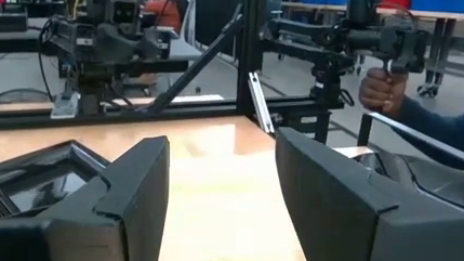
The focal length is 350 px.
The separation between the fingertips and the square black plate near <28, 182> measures six inches.
